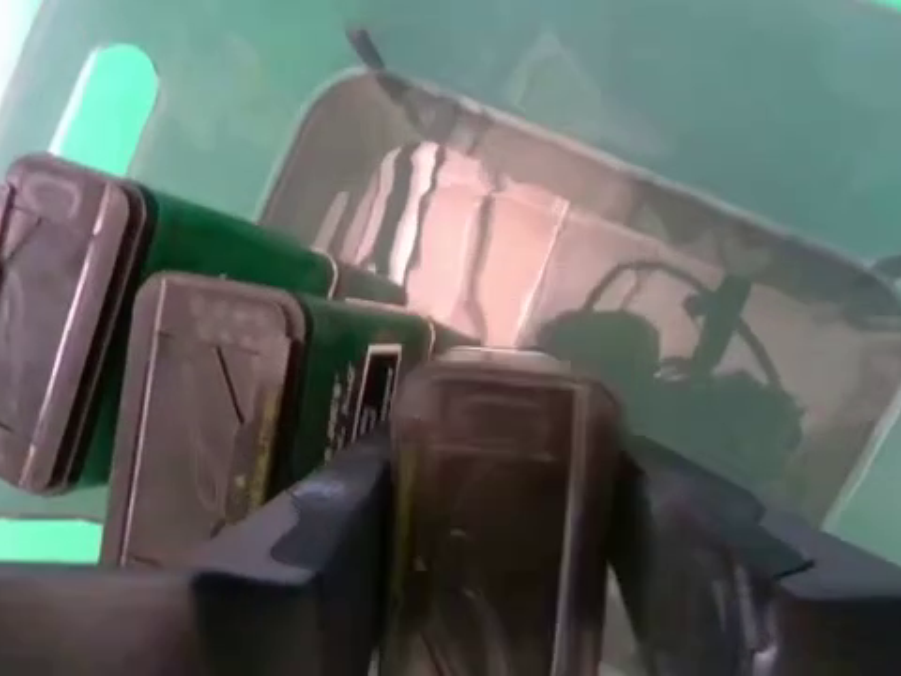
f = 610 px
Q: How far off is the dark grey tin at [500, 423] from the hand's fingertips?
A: 0.03 meters in a straight line.
